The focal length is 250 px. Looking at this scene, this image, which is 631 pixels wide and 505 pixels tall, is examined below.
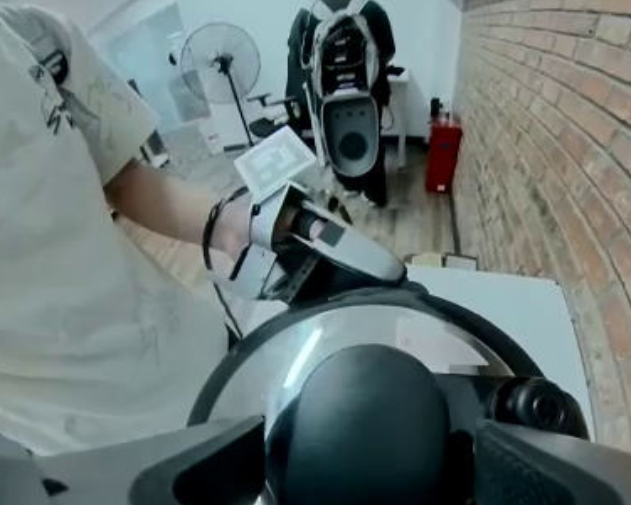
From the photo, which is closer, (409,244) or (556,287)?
(556,287)

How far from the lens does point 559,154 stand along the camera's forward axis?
1.299 feet

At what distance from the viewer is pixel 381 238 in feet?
5.111

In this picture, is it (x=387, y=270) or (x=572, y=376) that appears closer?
(x=387, y=270)

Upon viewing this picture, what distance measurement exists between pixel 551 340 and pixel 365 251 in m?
0.379

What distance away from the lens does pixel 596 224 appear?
0.270 metres

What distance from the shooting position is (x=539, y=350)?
0.935ft

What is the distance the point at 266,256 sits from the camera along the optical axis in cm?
23.0

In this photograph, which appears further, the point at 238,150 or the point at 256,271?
the point at 238,150

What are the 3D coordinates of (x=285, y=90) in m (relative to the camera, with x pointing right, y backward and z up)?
(-0.351, -2.489, 1.647)

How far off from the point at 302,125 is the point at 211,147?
1.500 m

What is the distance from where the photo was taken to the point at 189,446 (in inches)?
2.66

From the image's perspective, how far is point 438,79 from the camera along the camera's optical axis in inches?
72.40

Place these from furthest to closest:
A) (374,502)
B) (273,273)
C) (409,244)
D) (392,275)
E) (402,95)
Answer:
(402,95) > (409,244) > (273,273) > (392,275) > (374,502)

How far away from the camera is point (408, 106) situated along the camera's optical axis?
2129 mm

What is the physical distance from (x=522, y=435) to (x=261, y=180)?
0.804 ft

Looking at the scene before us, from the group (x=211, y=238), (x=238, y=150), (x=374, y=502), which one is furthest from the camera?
(x=238, y=150)

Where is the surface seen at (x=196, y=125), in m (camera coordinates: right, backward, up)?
(-1.579, -3.215, 1.667)

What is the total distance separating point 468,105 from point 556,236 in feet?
4.242

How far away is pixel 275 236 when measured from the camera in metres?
0.219

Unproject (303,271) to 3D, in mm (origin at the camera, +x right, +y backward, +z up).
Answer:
(-11, -227, -17)

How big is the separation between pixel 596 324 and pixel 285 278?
1.509 ft

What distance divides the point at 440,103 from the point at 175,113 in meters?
3.263
